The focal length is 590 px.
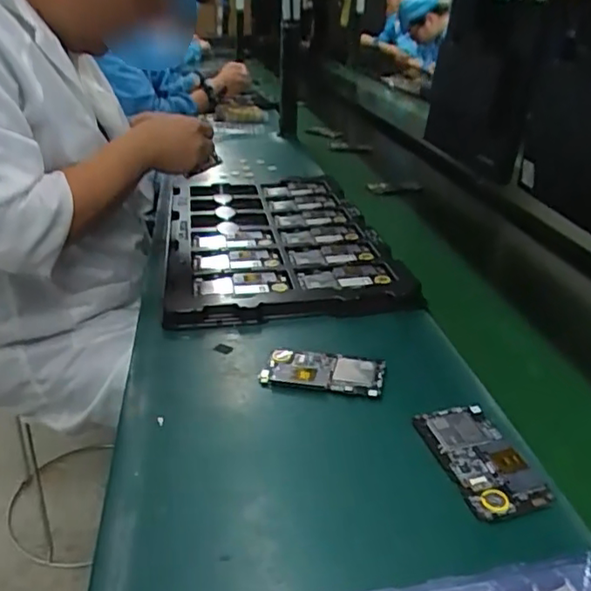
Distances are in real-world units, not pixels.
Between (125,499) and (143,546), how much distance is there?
0.166 feet

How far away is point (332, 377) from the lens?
1.988ft

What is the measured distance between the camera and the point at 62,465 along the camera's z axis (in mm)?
1462

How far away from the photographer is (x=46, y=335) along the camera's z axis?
88.5 cm

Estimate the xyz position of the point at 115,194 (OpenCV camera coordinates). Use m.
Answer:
(-0.259, -0.145, 0.844)

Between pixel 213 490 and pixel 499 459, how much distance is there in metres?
0.241

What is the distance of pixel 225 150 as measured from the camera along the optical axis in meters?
1.441

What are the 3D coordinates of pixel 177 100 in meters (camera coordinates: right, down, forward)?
(-0.328, -0.541, 1.630)

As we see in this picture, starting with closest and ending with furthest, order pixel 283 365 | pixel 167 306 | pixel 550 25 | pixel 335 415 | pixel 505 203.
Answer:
pixel 335 415 < pixel 283 365 < pixel 167 306 < pixel 550 25 < pixel 505 203

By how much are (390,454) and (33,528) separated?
1.118 m

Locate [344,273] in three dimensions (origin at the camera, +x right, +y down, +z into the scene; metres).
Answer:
(0.069, -0.031, 0.818)

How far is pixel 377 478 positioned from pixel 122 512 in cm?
20.4

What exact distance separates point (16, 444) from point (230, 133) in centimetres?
95.0

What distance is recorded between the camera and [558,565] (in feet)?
1.220

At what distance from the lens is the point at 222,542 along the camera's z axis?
0.425 metres

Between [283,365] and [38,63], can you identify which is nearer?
[283,365]

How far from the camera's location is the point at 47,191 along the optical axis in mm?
691

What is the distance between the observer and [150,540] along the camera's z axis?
16.78 inches

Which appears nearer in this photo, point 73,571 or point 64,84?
point 64,84

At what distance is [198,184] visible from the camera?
1.152m

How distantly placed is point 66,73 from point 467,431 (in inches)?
27.22

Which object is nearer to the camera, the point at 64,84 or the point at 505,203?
the point at 64,84

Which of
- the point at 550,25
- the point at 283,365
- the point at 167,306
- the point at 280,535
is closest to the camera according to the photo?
the point at 280,535
